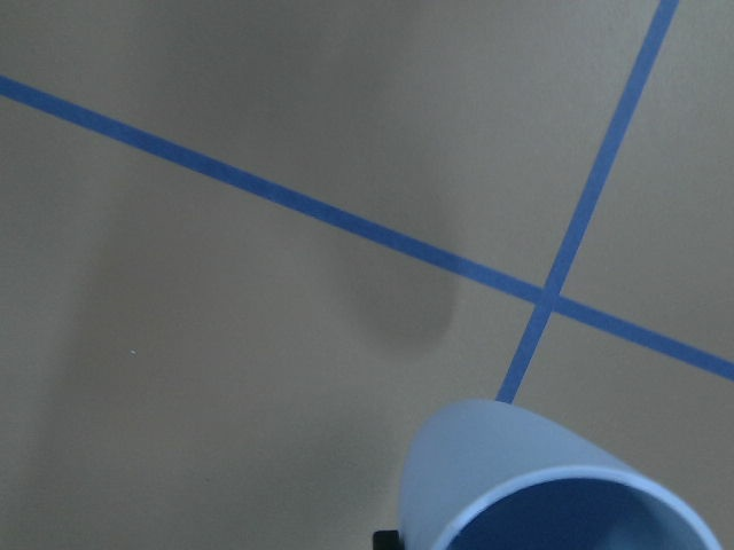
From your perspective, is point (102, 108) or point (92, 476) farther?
point (92, 476)

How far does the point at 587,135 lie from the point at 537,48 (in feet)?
0.180

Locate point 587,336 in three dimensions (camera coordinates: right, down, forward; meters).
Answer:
(0.126, 0.033, 0.305)

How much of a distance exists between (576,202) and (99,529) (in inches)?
13.15

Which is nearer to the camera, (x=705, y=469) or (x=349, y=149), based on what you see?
(x=349, y=149)

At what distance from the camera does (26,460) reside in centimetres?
30.7

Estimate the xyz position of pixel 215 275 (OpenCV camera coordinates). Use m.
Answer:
(-0.085, -0.001, 0.298)

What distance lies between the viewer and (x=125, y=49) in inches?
11.23

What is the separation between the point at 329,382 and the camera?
0.306 metres

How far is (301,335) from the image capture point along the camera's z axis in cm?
30.3

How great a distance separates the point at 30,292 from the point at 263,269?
5.15 inches

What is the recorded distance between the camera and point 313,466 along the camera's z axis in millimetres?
310

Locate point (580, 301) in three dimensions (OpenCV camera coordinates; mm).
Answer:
(121, 14, 303)

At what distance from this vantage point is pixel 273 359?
304 mm

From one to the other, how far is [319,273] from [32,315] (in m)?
0.163

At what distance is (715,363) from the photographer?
309mm

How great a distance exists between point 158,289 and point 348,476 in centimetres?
15.2

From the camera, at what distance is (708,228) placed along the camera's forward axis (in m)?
0.300

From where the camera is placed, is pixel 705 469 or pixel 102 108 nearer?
pixel 102 108

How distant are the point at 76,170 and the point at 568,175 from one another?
0.270m

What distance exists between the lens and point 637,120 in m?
0.294
